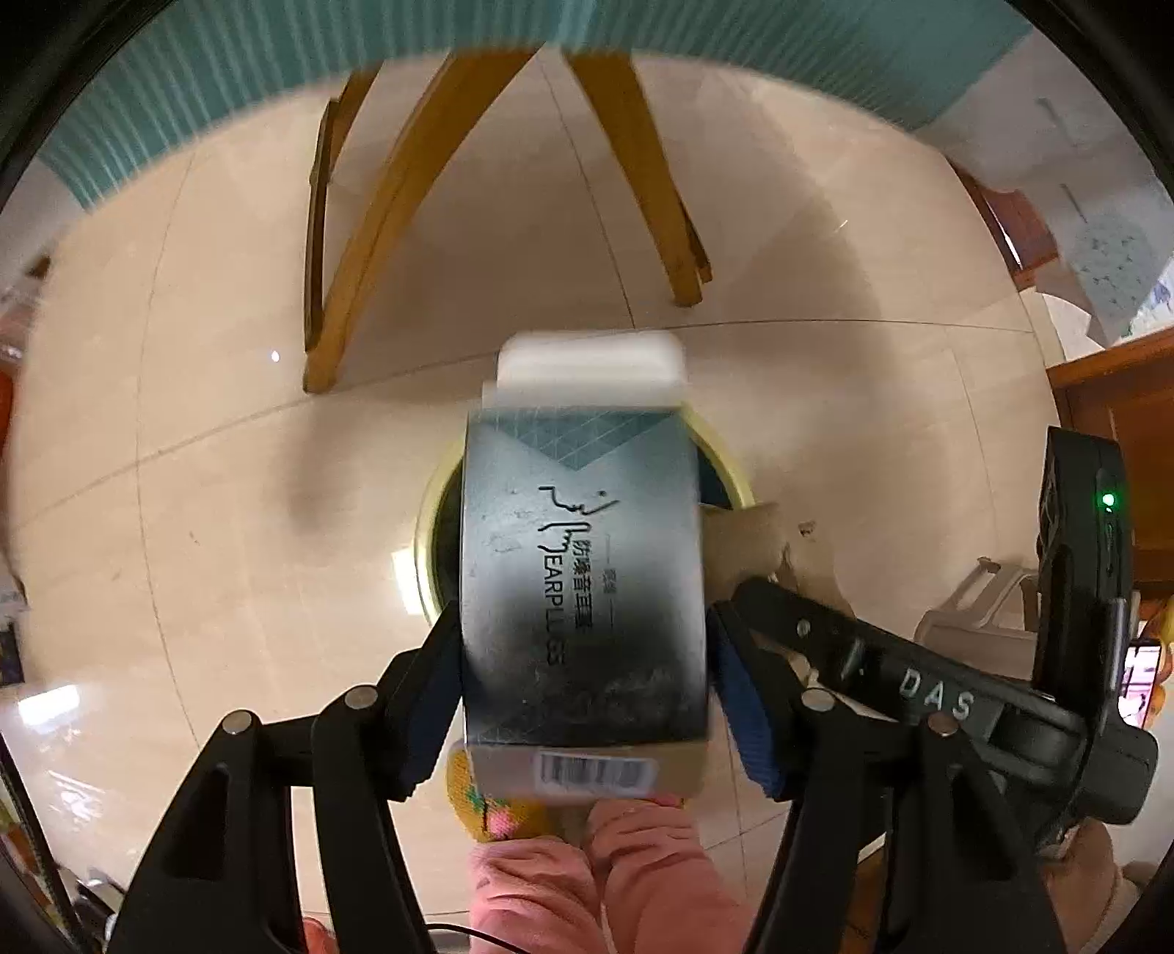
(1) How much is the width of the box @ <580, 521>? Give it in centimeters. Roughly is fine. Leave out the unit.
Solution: 5
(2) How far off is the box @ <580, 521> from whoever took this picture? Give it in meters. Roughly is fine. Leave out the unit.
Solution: 0.10
